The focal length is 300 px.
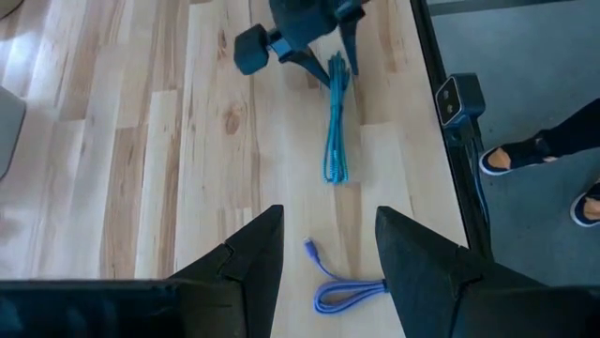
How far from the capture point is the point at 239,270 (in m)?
0.062

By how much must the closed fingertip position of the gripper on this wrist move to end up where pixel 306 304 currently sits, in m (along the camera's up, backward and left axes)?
(-0.118, -0.202, 0.006)

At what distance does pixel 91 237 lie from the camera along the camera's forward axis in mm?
349

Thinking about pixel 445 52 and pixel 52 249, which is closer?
pixel 52 249

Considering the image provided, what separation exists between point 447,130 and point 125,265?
39.7 centimetres

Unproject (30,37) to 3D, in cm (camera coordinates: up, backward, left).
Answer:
(20.1, -45.1, 40.7)

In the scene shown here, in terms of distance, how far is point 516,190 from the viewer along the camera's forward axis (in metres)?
1.182

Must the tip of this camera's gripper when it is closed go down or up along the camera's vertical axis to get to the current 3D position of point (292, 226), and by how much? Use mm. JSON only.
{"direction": "down", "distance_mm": 42}

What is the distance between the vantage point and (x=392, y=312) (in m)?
0.304

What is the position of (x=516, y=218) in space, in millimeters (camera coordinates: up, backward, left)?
(-177, -1147, -817)

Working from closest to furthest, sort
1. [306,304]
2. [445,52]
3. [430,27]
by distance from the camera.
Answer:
1. [306,304]
2. [430,27]
3. [445,52]

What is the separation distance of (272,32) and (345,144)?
0.512 ft

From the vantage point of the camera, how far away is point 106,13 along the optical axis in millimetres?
456

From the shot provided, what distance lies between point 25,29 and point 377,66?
1.725 feet

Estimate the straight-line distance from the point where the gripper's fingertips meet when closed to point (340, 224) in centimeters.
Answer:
23.1

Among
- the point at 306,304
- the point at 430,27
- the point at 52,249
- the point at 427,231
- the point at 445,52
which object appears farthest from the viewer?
the point at 445,52

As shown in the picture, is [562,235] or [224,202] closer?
[224,202]

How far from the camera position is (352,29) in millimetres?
334

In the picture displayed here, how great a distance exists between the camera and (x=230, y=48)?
420mm

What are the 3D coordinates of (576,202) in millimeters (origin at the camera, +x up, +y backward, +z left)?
(-114, -1118, -1020)

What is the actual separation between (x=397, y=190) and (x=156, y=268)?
11.14 inches

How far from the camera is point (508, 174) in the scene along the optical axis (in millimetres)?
1203

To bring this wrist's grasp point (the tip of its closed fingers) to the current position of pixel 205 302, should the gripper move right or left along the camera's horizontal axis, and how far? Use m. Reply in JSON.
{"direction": "left", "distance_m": 0.023}

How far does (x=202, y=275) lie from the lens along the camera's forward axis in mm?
60

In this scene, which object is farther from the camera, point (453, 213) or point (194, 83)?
point (194, 83)

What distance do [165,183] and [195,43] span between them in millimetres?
206

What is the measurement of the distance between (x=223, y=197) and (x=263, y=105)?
0.416 ft
